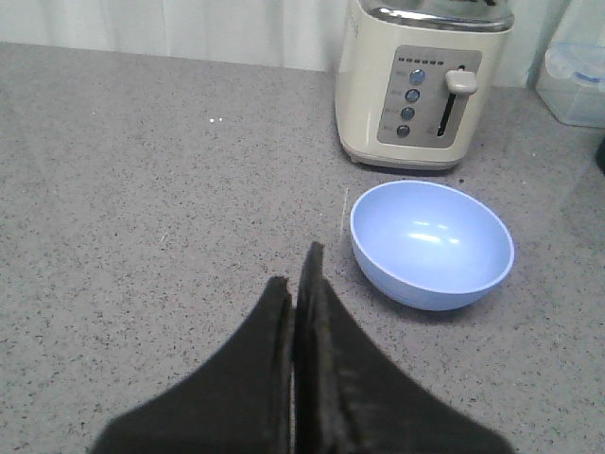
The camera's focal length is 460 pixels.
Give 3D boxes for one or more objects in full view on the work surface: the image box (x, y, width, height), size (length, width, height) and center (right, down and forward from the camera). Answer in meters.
blue bowl: [350, 181, 164, 130], [0.127, 0.127, 0.055], [0.103, 0.022, 0.398] m

